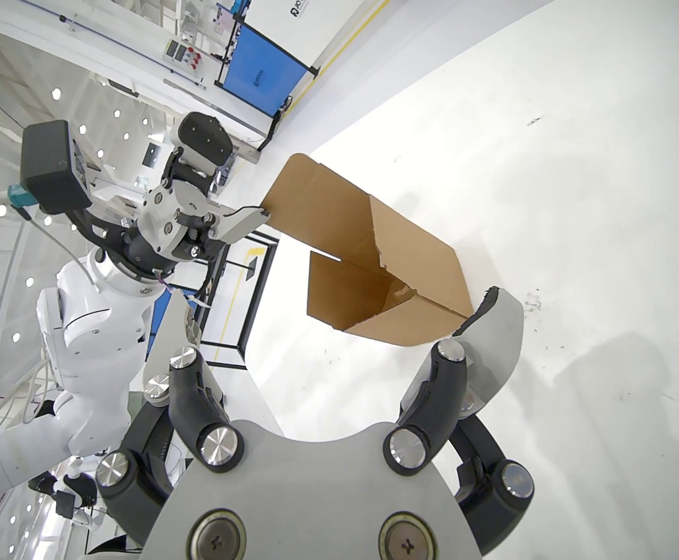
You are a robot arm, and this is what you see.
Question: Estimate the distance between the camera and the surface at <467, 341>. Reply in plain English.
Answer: It's 8.4 centimetres away.

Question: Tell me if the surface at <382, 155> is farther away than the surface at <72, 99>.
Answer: Nope.

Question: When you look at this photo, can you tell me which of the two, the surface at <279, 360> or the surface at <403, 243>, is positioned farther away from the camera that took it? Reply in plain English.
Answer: The surface at <279, 360> sits farther back.

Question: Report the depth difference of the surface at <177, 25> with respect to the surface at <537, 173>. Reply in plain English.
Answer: Around 316.6 centimetres deeper.

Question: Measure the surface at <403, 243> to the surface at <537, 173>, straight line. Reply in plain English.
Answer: 13.6 centimetres

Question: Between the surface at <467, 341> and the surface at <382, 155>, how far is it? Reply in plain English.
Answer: My estimate is 38.4 centimetres.

